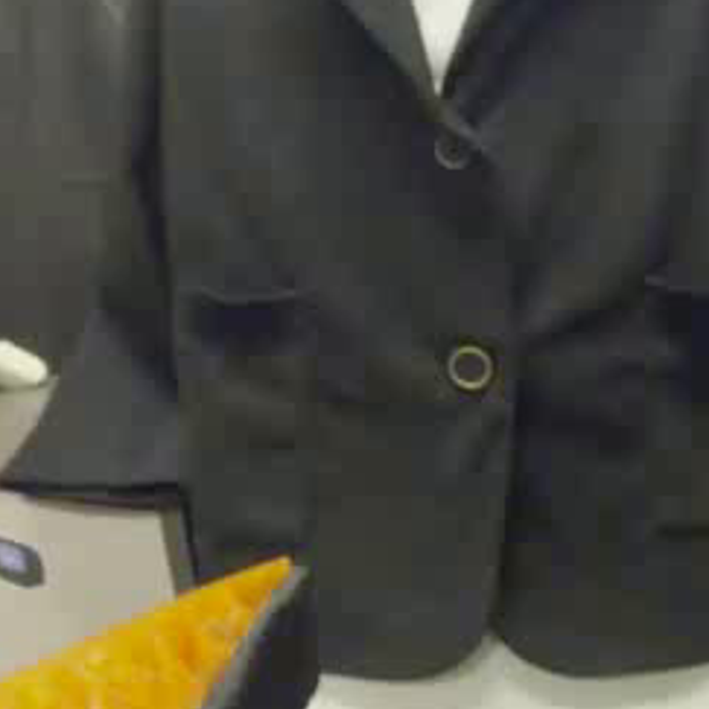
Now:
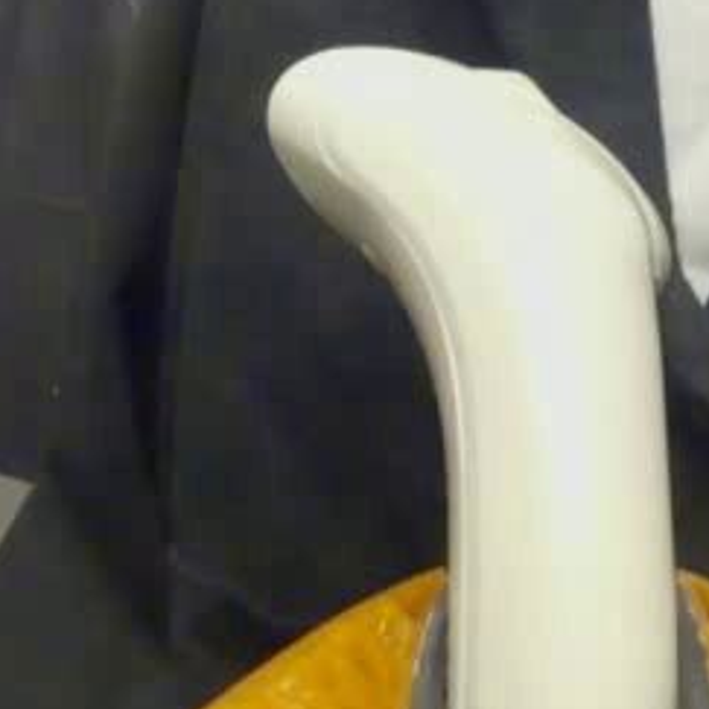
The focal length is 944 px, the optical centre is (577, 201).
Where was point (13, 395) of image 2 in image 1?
[63, 325]
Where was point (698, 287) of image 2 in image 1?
[438, 103]
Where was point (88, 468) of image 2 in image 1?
[136, 269]
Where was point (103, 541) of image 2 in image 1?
[148, 312]
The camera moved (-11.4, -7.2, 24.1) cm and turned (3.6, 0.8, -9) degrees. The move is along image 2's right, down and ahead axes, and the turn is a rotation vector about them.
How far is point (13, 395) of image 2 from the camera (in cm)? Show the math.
In image 1: (63, 325)
Lens distortion: too large to triangulate
Depth ≈ 69.6 cm
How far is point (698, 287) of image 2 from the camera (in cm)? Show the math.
In image 1: (438, 103)
Lens distortion: too large to triangulate
Depth ≈ 28.3 cm
